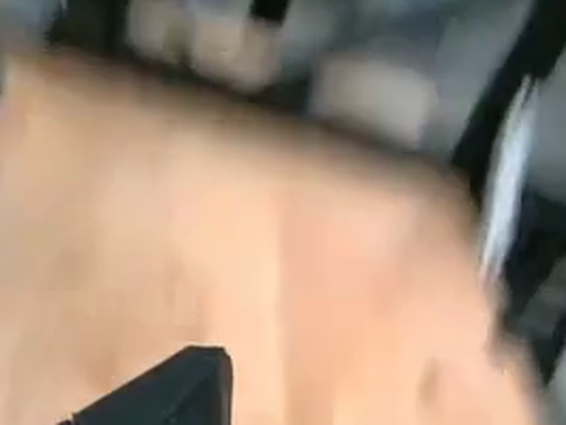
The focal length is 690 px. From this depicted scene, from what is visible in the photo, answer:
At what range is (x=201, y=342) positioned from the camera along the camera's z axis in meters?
0.406

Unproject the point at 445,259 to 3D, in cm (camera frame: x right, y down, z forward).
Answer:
(13.5, 3.9, 56.4)

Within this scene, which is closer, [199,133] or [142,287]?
[142,287]

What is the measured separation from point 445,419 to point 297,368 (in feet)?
0.325

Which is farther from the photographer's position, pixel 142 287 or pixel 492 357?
pixel 492 357

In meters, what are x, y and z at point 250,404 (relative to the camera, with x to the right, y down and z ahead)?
(-0.017, 0.107, 0.382)

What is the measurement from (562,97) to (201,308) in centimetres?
41.5

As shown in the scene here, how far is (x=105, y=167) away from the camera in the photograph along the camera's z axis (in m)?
0.505

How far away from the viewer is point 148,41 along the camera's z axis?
62.8 cm

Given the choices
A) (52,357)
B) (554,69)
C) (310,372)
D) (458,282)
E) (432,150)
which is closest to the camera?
(52,357)

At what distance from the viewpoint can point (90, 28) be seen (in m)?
0.592

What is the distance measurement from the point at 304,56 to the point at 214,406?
55.5cm

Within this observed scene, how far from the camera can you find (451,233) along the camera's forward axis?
1.979 feet

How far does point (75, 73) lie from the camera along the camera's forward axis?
23.37 inches

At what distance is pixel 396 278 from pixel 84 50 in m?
0.324

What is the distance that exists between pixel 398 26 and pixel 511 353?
0.958 ft

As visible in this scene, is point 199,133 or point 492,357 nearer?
point 492,357

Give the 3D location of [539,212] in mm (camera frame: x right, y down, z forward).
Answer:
(262, 0, 685)

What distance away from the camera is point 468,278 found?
55.7 cm

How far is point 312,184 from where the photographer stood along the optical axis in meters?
0.584

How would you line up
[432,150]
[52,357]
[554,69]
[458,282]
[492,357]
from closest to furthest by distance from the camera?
[52,357], [492,357], [458,282], [554,69], [432,150]

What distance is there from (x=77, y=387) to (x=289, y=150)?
1.042 ft

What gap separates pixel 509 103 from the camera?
624mm
